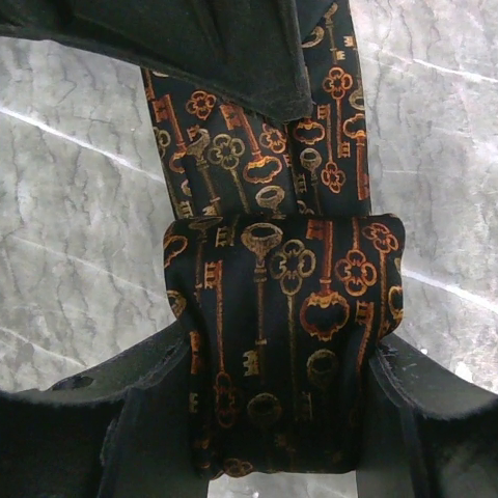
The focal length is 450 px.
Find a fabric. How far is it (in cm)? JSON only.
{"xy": [281, 256], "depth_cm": 11.4}
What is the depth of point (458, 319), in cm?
15.5
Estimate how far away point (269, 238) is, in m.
0.117
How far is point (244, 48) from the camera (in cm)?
12.4
